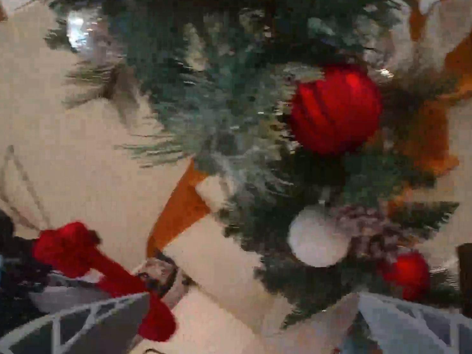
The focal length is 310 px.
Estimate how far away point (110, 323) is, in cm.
8.2
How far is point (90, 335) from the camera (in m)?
0.074
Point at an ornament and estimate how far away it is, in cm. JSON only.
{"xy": [334, 109], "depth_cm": 22.9}
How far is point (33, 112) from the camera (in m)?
1.264
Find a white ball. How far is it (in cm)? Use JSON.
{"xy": [318, 241], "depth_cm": 31.9}
